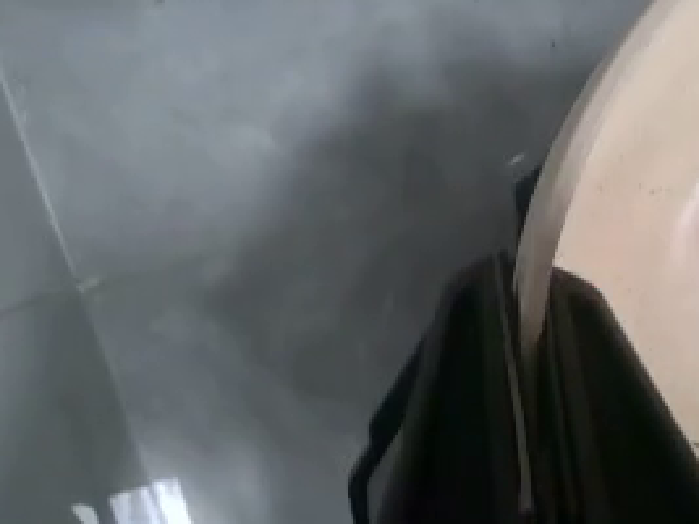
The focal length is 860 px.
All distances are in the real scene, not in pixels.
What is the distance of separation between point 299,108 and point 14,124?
0.209 meters

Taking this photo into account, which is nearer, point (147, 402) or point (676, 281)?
point (676, 281)

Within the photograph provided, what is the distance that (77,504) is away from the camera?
0.631 m

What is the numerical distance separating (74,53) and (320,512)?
416mm

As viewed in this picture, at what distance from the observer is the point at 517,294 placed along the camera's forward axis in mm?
111

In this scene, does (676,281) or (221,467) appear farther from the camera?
(221,467)

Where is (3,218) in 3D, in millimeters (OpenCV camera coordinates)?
(-237, -28, 631)

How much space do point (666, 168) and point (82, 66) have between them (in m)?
0.577

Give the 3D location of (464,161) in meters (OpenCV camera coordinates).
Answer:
(0.090, -0.077, 0.654)

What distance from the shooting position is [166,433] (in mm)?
735

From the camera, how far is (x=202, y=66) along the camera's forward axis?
65.0cm

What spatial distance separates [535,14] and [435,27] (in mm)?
72

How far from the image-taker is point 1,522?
54.5 cm

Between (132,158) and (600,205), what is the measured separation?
57.2 centimetres

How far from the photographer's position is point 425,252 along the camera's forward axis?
0.674m

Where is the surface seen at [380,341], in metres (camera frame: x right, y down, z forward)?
(0.028, 0.065, 0.694)

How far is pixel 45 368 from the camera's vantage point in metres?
0.634

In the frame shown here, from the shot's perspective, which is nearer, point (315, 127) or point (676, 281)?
point (676, 281)

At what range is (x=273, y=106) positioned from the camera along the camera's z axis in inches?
25.73

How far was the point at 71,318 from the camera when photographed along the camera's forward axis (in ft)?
2.250

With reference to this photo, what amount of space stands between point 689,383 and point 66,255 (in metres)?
0.609
